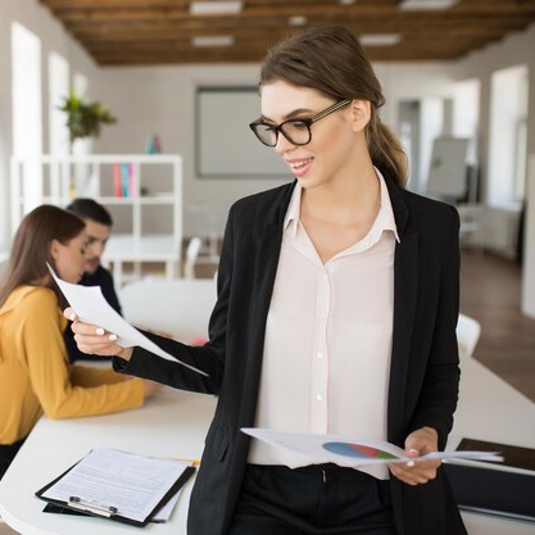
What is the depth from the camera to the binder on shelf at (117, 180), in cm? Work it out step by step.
Edges: (116, 163), (117, 197)
True size across the view ~ 27.5 cm
Apparent size = sqrt((117 - 116)**2 + (197 - 163)**2) = 34 px
Focal length ~ 820 px
Distance = focal length * true size / apparent size = 820 * 27.5 / 34 = 663.2 cm
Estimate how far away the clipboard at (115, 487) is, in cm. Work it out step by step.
Edges: (35, 496), (195, 468)
True size across the view ~ 30.8 cm
Apparent size = sqrt((195 - 35)**2 + (496 - 468)**2) = 162 px
Distance = focal length * true size / apparent size = 820 * 30.8 / 162 = 155.9 cm
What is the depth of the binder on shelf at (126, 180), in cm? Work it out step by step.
Edges: (126, 163), (126, 197)
True size across the view ~ 27.3 cm
Apparent size = 197 - 163 = 34 px
Distance = focal length * true size / apparent size = 820 * 27.3 / 34 = 658.4 cm
